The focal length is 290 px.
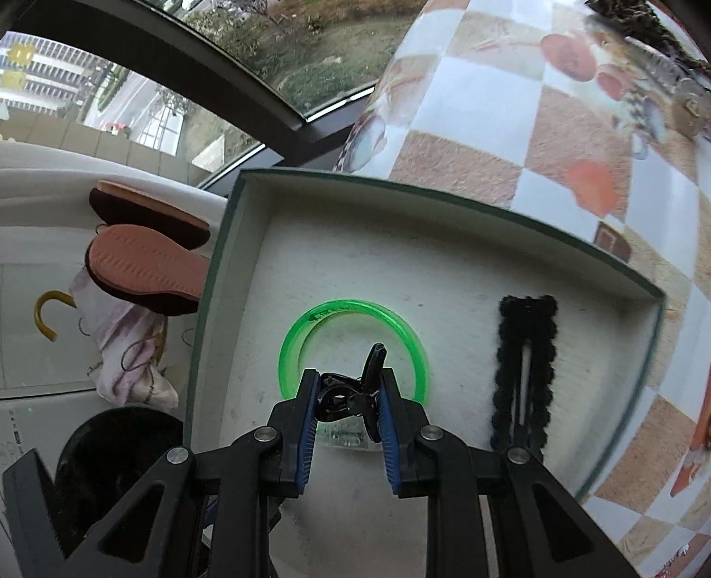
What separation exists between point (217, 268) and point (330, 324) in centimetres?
7.0

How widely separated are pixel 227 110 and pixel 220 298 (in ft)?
1.581

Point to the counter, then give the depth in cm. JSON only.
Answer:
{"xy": [519, 123], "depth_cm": 12.0}

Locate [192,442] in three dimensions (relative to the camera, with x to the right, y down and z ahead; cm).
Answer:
(-11.4, 10.6, 16.0)

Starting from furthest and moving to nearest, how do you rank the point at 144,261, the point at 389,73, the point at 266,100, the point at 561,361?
the point at 266,100, the point at 144,261, the point at 389,73, the point at 561,361

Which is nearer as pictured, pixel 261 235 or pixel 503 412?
pixel 503 412

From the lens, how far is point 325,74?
122.9 cm

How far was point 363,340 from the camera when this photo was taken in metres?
0.144

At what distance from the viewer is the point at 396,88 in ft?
0.491

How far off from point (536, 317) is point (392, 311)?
0.068 metres

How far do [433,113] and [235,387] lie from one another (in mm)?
211

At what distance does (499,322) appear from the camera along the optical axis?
0.120 m

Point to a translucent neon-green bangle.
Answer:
(354, 342)

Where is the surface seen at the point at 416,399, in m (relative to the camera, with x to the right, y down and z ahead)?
(0.027, 0.048, 0.120)

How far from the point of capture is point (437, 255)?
0.434ft

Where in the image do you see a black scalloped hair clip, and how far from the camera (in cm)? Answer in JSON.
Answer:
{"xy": [524, 375], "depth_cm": 10.8}

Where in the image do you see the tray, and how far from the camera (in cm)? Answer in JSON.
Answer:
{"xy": [448, 205], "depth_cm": 10.5}

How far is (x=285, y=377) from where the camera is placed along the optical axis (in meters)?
0.144

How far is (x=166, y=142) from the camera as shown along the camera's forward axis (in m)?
2.047

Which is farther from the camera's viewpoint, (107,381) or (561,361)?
(107,381)

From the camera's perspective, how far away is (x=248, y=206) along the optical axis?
0.500ft
